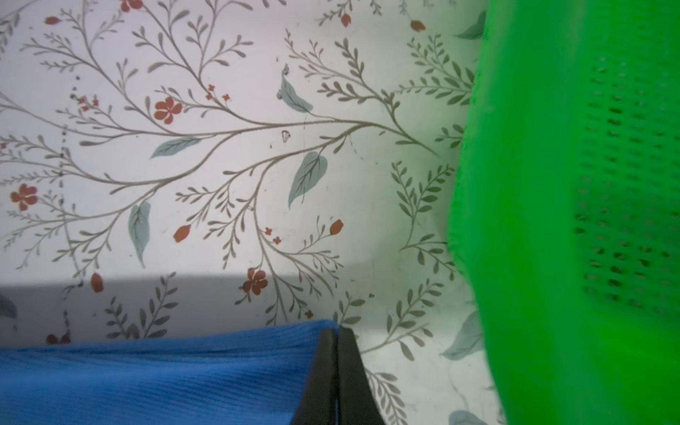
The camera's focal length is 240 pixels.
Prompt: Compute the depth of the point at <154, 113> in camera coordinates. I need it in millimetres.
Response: In this image, the depth of the point at <154, 113> is roughly 139 mm.

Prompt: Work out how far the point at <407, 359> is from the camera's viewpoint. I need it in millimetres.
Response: The distance between the lens and the point at <407, 359> is 122 mm.

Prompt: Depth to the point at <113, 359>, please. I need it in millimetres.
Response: In camera coordinates, the point at <113, 359> has a depth of 119 mm.

